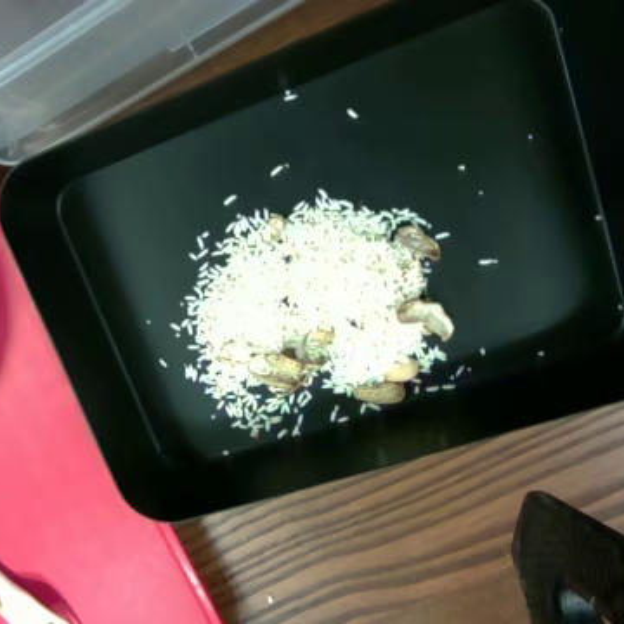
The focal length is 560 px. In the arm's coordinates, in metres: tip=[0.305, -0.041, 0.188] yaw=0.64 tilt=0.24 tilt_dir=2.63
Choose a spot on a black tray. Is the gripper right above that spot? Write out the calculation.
Black tray: pixel (498, 87)
Spot straight below the gripper: (285, 301)
Gap right in the picture ~ 0.094 m
Gap up in the picture ~ 0.100 m
Picture right, in the arm's axes = (cos(yaw), sin(yaw)) = (cos(0.64), sin(0.64)) = (0.802, 0.597)
Picture up, in the arm's axes = (-sin(yaw), cos(yaw)) = (-0.597, 0.802)
Move = gap right * picture right + gap up * picture up = 0.094 * (0.802, 0.597) + 0.100 * (-0.597, 0.802) = (0.016, 0.136) m
New position = tip + move = (0.305, -0.041) + (0.016, 0.136) = (0.321, 0.095) m
Length of the move = sqrt(0.016**2 + 0.136**2) = 0.137 m
Lined up (within 0.02 m)? 0.137 >= 0.02, so no
